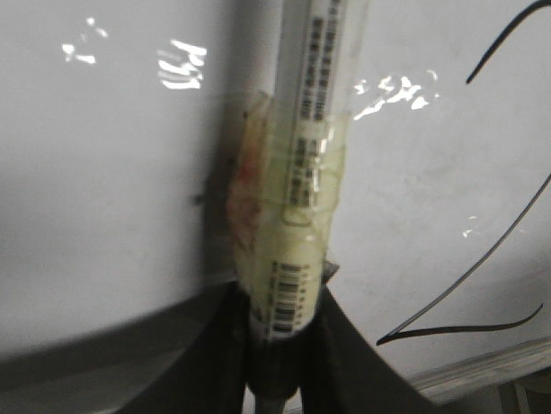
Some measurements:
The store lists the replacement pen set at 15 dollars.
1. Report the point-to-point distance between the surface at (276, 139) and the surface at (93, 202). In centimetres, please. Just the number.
3.9
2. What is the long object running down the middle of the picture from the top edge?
It is a marker with yellowish tape wrapped around it.
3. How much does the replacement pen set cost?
15 dollars
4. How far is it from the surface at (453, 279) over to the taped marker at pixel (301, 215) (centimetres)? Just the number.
10.3
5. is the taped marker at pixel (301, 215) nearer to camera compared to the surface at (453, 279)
yes
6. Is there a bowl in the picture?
No, there isn't
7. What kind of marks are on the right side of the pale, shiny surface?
Thin black lines
